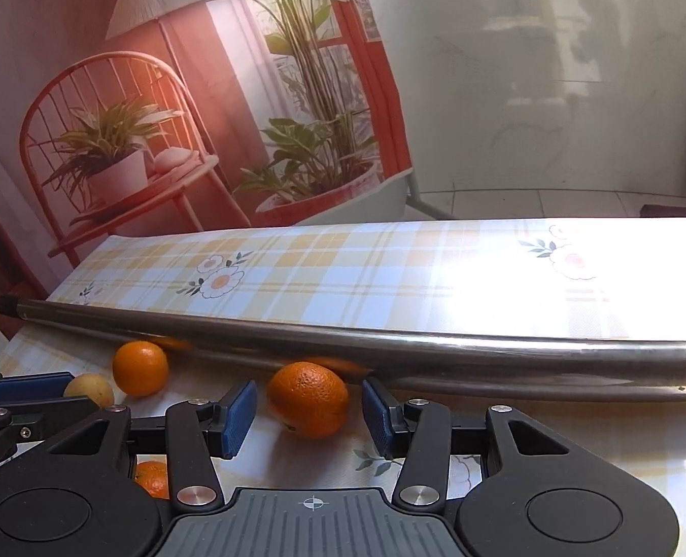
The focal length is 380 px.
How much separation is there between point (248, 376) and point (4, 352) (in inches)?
15.24

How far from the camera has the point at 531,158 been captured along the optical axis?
1073 millimetres

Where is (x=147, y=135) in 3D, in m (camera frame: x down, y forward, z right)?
(-0.312, 0.692, -0.408)

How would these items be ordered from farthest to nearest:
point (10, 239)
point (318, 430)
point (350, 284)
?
point (10, 239) > point (350, 284) > point (318, 430)

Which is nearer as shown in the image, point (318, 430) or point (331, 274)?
point (318, 430)

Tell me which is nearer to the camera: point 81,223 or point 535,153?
point 81,223

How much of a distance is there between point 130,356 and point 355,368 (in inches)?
5.53

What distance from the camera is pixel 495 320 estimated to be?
0.194 meters

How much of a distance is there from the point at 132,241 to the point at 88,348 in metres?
0.230

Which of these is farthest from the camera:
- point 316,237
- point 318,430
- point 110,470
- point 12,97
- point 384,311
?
point 12,97

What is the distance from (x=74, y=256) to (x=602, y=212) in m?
1.476

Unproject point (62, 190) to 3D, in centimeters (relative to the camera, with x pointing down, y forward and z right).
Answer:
(-20.3, 64.7, -60.8)

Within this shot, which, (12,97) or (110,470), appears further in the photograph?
(12,97)

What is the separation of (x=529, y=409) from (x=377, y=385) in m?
0.075

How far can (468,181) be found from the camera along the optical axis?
1.196 metres

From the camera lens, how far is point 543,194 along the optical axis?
3.667 ft

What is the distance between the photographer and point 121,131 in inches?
25.94

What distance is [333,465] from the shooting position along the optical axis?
154 mm

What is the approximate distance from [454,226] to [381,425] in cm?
20.4

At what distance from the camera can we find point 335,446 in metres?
0.162

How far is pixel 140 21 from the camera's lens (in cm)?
56.2

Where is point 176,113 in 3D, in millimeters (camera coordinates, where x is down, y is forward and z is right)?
(-359, 702, -348)

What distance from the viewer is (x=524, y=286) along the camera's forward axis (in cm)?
20.7
